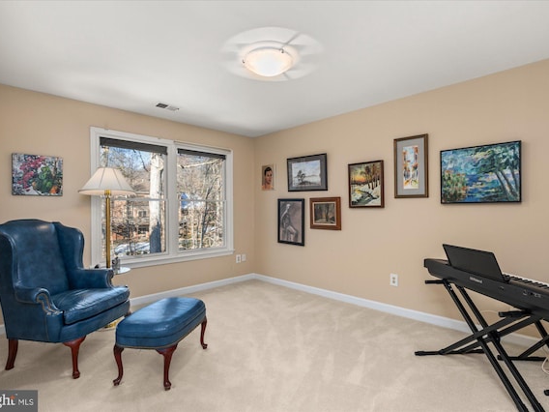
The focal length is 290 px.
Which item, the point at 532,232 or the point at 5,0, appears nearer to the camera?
the point at 5,0

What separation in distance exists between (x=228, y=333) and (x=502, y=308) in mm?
2541

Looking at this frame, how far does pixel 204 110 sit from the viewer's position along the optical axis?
3726 mm

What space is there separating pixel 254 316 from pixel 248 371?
1099 mm

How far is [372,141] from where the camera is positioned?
140 inches

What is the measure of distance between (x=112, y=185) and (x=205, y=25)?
6.00ft

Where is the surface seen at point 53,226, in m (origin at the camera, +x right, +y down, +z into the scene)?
(-2.08, 0.20, 2.82)

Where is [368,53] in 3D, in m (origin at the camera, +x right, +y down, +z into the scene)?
(0.76, -1.23, 2.36)

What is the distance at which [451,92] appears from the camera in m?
2.93

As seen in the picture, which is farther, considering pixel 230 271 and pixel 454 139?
pixel 230 271

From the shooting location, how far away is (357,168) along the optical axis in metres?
3.68

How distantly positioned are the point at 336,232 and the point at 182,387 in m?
2.58

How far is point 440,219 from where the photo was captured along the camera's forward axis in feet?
9.86

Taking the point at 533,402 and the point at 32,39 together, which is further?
the point at 32,39

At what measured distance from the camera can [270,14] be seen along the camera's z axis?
190cm

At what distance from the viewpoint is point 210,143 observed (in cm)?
457

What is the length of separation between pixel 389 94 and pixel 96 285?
11.4 feet

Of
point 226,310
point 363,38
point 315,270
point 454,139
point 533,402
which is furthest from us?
point 315,270

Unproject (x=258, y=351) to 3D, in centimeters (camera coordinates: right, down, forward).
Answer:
(-13, 123, 248)

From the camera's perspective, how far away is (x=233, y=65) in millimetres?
2561

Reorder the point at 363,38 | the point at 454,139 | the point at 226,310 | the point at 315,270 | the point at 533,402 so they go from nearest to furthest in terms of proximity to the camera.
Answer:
the point at 533,402 → the point at 363,38 → the point at 454,139 → the point at 226,310 → the point at 315,270

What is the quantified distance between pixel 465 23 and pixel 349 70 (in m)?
0.91

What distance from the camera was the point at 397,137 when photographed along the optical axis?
3.31 meters
